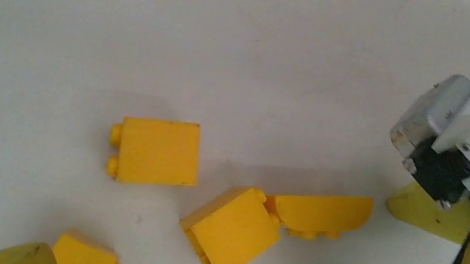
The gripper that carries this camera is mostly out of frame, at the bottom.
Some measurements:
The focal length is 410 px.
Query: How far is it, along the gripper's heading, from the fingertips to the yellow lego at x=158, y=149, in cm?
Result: ~10.0cm
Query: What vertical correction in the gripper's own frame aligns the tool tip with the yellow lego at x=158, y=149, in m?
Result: down by 0.029m
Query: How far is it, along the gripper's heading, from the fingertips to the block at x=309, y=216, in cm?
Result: ~10.4cm
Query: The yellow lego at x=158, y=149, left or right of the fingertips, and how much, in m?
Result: left by 0.047m
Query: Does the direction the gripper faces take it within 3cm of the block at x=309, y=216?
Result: no
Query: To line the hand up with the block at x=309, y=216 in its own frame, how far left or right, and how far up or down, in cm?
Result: right by 2.9cm and down by 7.4cm
